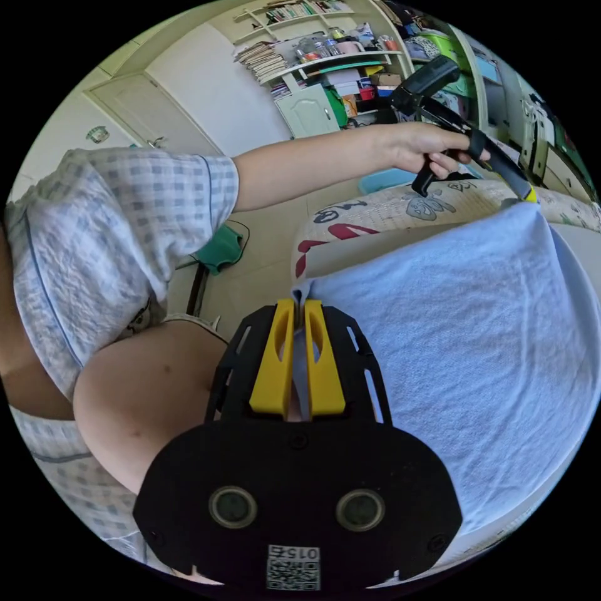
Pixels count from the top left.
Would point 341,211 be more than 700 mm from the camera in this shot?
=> No.
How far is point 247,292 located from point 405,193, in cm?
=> Roughly 113.4 cm in a straight line.
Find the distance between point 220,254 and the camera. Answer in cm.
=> Around 135.5 cm.
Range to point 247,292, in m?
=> The depth is 1.232 m.
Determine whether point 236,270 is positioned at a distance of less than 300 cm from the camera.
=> Yes.
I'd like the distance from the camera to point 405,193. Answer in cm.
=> The camera is 27.9 cm from point 405,193.
